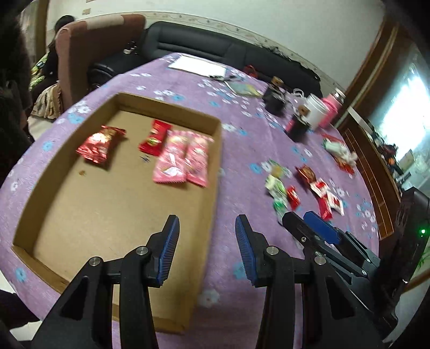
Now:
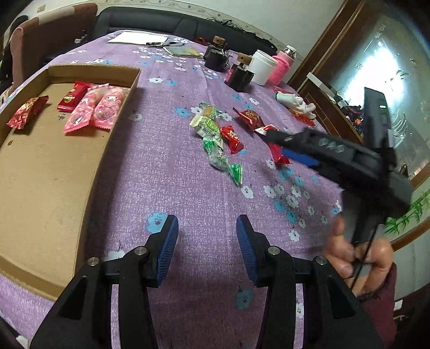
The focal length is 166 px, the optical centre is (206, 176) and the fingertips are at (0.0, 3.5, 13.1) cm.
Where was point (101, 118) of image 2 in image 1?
[192, 172]
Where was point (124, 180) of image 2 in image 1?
[216, 234]
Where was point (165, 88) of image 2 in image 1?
[239, 139]
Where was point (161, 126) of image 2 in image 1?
[241, 184]
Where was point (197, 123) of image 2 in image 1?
[271, 185]
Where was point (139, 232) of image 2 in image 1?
[228, 276]
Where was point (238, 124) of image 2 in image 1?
[296, 180]
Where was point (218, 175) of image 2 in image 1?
[283, 231]
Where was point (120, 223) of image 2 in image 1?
[214, 269]
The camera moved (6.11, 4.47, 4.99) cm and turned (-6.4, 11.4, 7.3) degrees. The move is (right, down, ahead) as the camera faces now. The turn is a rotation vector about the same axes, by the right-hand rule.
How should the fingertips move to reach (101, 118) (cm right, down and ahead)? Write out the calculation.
Match in image 1: (192, 172)
Lens distortion: too large to triangulate
Estimated depth ≈ 15.7 cm
Right of the camera ≈ -12.4 cm
Down from the camera ≈ -6.7 cm
From the fingertips = (right, down, depth) - fingertips = (-12.4, -6.7, 15.7) - (0.0, 3.5, 13.1) = (-12.4, -10.2, 2.6) cm
Between the fingers? no
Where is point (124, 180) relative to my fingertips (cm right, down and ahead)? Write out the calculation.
Match in image 1: (216, 234)
Lens distortion: too large to triangulate
Estimated depth ≈ 14.8 cm
Right of the camera ≈ -8.0 cm
Down from the camera ≈ 0.3 cm
From the fingertips = (right, down, depth) - fingertips = (-8.0, 0.3, 14.8) - (0.0, 3.5, 13.1) = (-8.0, -3.2, 1.7) cm
Between the fingers? no
